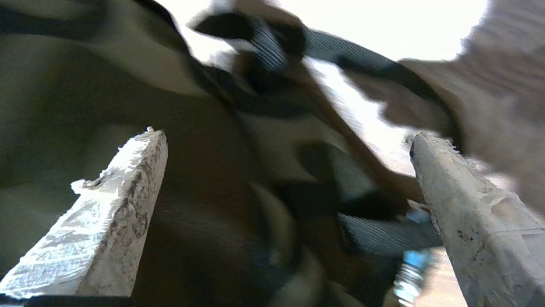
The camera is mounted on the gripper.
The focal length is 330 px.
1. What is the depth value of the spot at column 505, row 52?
23.8 cm
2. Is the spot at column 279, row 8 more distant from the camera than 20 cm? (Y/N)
Y
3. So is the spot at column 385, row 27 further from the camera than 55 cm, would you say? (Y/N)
N
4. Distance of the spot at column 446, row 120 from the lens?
27.0 cm
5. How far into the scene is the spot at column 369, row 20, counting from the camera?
26.7 cm
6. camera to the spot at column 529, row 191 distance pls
26.4 cm
